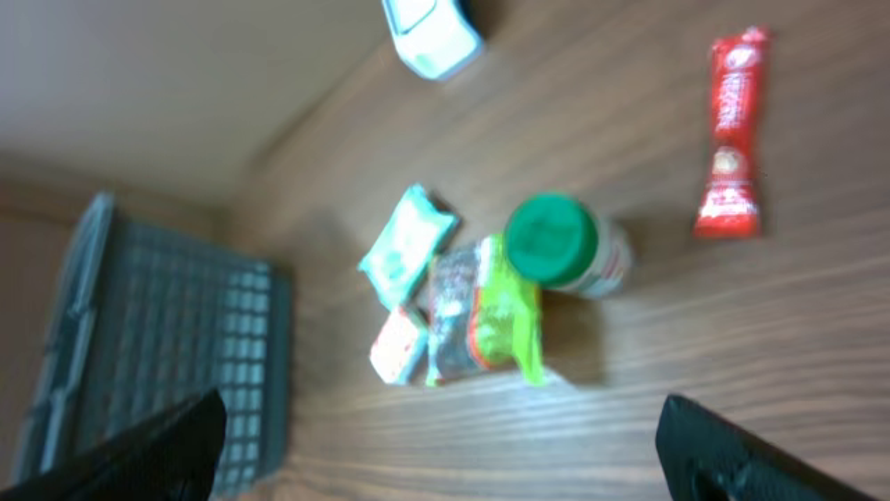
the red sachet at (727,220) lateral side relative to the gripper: right
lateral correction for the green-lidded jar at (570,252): 3.3 in right
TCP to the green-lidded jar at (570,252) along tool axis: 7.9 in
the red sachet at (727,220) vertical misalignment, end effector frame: 1.4 in down
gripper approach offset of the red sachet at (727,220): 8.3 in
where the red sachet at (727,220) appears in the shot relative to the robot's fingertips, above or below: above
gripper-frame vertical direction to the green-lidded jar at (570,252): down
